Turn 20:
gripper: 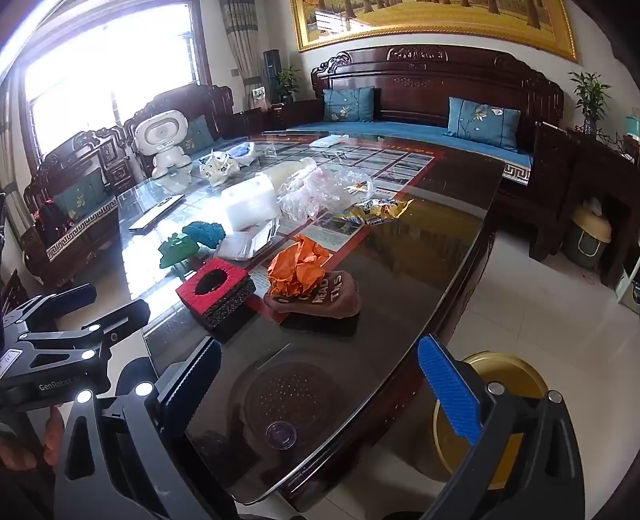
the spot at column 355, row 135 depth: 87.2 cm.
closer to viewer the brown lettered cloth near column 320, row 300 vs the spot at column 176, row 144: The brown lettered cloth near column 320, row 300.
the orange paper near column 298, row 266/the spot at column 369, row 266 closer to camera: The orange paper near column 298, row 266.
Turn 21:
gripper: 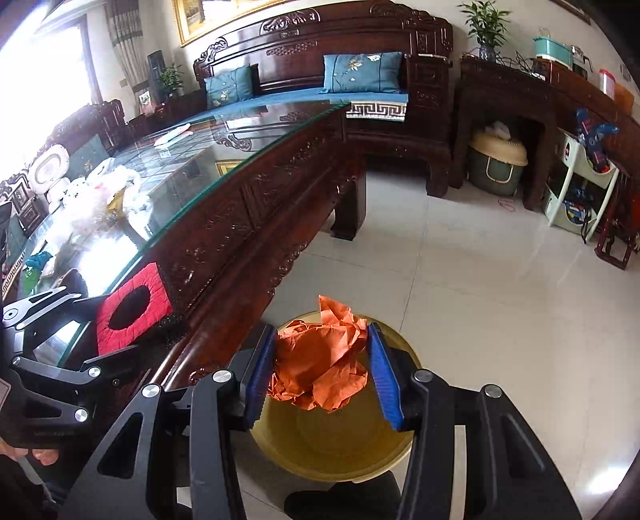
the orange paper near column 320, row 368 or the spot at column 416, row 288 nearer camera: The orange paper near column 320, row 368.
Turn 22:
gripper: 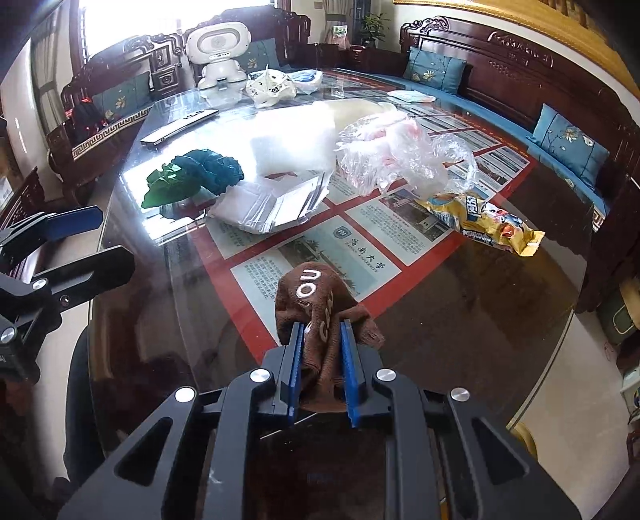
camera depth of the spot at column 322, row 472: 9.2 cm.
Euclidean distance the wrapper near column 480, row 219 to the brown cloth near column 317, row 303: 14.1 cm.
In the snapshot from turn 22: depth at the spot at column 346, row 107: 26.6 cm.
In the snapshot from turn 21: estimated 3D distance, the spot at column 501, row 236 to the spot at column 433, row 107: 63.1 cm.
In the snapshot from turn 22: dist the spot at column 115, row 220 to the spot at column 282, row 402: 28.2 cm.
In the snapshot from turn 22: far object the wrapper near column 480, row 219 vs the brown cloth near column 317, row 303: The wrapper.
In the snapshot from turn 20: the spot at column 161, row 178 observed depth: 87.8 cm.
